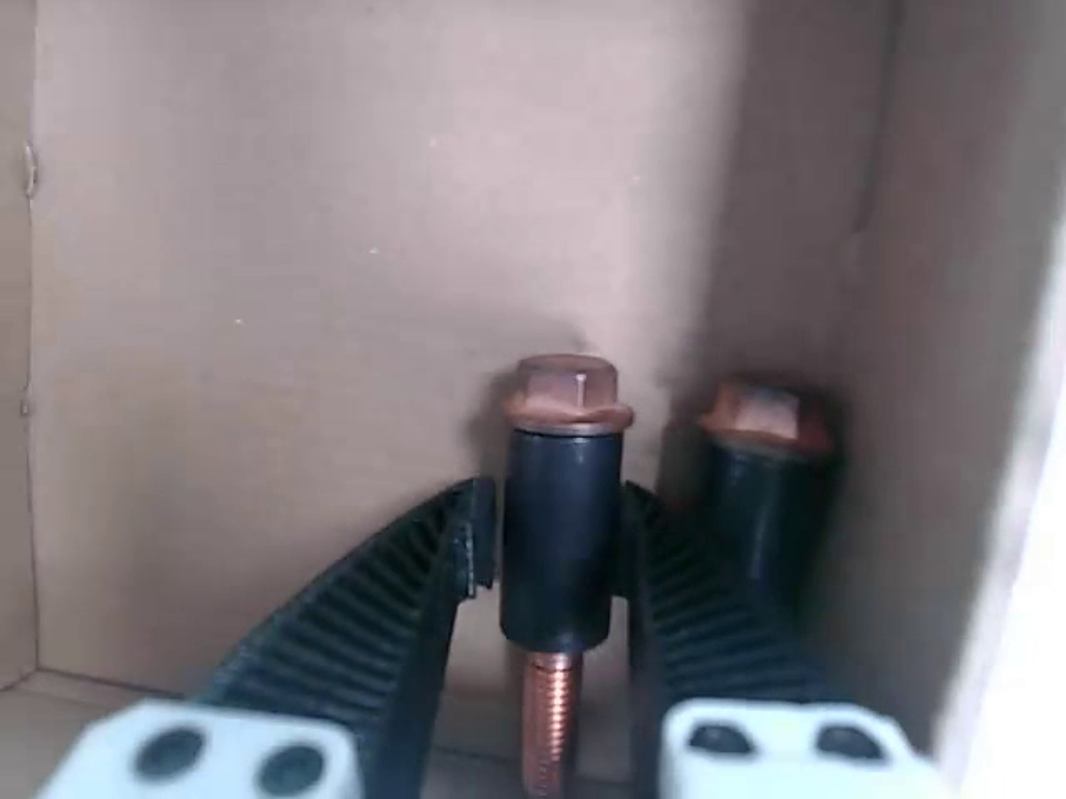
[request] Could you estimate how far the bolt @ column 565, row 393 is from the camera, in centimeters? Use a full sentence.
[reply] From the viewpoint of this photo, the bolt @ column 565, row 393 is 11 centimetres away.
[request] please estimate depth for the black sleeve @ column 555, row 575
Measure in centimeters. Use a full sentence.
[reply] By my estimate, the black sleeve @ column 555, row 575 is 12 centimetres from the camera.
[request] Okay, and how long is the black sleeve @ column 555, row 575, in centimeters? Use a full sentence.
[reply] The longest measurement of the black sleeve @ column 555, row 575 is around 4 centimetres.
[request] The black sleeve @ column 555, row 575 width, in centimeters? Use a full sentence.
[reply] Edge to edge, the black sleeve @ column 555, row 575 spans 2 centimetres.
